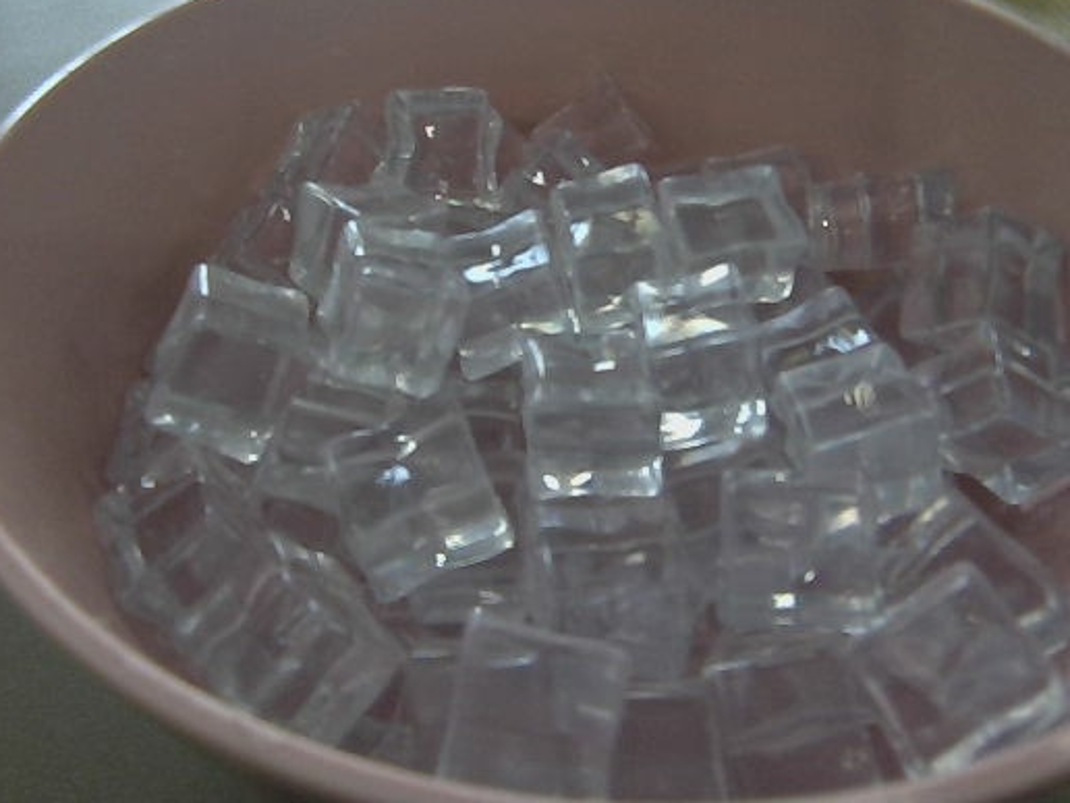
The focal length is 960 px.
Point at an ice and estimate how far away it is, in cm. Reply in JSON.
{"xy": [540, 694], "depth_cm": 12.9}
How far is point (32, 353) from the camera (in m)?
0.157
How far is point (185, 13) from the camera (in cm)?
19.6
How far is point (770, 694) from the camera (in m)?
0.132
